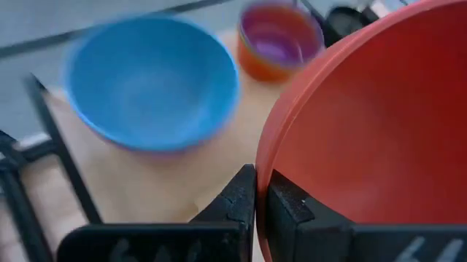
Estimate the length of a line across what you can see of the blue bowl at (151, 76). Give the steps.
Physical size ≈ 15.0 cm
Opposite edges: (66, 83), (238, 83)
Size in pixels = 238 − 66 = 172 px
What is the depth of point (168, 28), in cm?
25.1
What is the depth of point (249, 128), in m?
0.318
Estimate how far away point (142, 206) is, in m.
0.252
